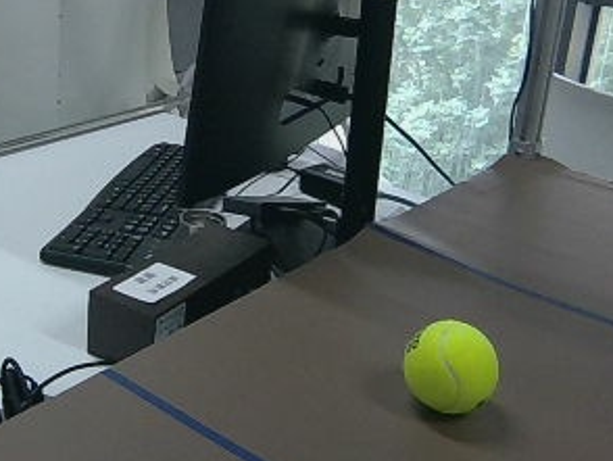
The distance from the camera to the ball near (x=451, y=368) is 696mm.
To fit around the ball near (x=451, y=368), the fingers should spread 67mm.
